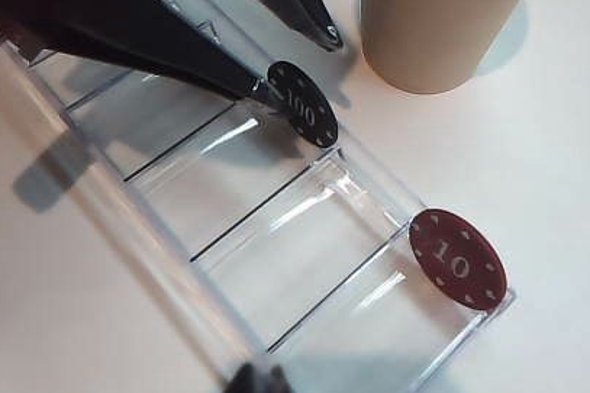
> Figure out the distance from the fingertips to the red chip.
5.3 inches.
